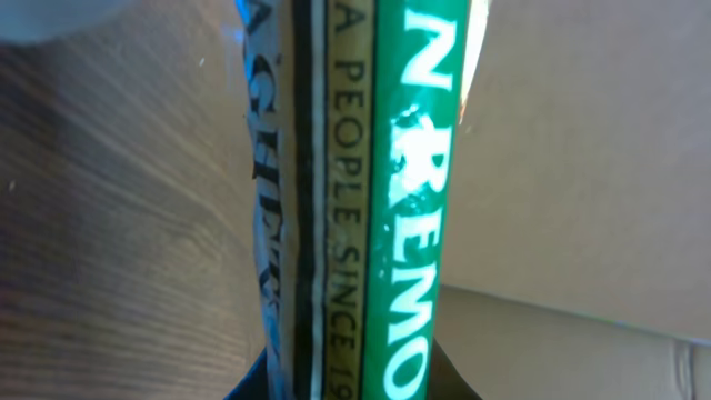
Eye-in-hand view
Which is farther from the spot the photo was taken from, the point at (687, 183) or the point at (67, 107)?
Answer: The point at (687, 183)
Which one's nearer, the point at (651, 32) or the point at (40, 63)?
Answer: The point at (40, 63)
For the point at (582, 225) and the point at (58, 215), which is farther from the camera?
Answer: The point at (582, 225)
